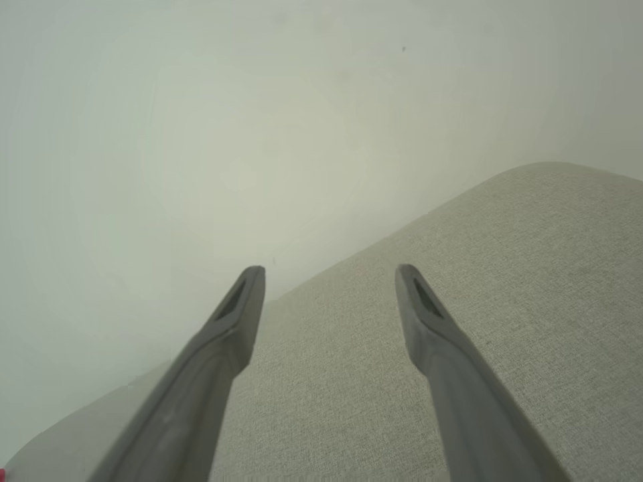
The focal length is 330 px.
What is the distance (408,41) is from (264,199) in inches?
13.47

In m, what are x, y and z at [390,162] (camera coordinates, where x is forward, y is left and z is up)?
(0.563, -0.120, 0.137)

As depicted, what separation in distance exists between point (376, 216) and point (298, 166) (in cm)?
16.8

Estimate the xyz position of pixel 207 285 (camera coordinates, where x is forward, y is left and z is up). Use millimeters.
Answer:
(645, 218, -86)

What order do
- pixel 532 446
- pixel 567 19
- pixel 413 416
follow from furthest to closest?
1. pixel 567 19
2. pixel 413 416
3. pixel 532 446

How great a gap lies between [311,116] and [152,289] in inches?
17.27

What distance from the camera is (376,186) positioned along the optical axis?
581 mm

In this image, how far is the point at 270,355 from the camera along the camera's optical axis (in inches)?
14.52

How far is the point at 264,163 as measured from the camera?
55.5 centimetres

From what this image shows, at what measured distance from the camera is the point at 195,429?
6.3 cm

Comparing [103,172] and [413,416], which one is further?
[103,172]

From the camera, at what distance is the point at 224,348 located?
7.9cm

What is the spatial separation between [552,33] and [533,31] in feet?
0.114

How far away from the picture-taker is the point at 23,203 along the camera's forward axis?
56.2cm

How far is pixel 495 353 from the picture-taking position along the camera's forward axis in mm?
234

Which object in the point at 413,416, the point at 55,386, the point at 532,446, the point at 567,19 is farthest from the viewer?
the point at 55,386

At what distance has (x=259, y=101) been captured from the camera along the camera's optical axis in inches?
20.31

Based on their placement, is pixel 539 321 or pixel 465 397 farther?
pixel 539 321

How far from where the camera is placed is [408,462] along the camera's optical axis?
0.208m

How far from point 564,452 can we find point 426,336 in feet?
0.549

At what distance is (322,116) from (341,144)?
5.4cm

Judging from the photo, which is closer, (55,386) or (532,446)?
(532,446)

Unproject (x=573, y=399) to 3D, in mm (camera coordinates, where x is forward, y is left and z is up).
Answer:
(186, -153, -97)
